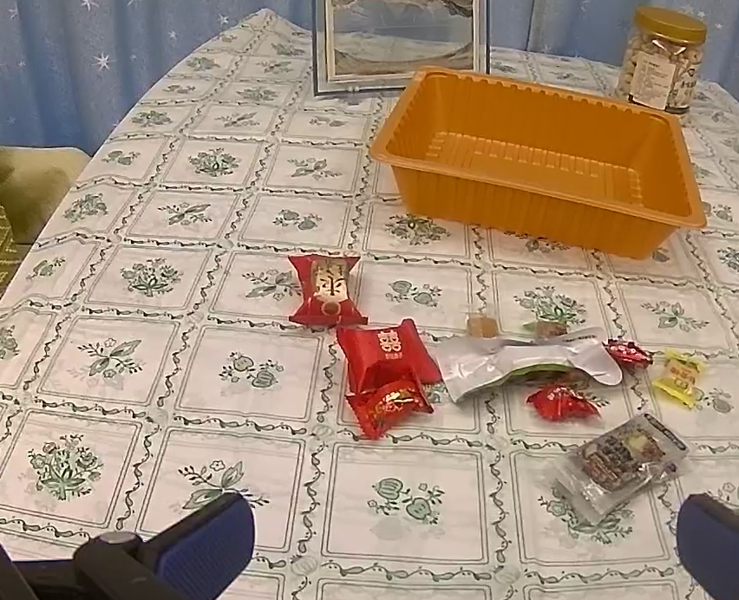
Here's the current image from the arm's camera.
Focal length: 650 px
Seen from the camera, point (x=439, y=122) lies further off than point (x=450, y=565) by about 351 millimeters.
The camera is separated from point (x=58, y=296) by 454 millimeters.
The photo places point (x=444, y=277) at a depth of 485 millimeters.
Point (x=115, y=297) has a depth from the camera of 457 millimeters.
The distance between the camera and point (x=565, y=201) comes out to 471 millimeters.
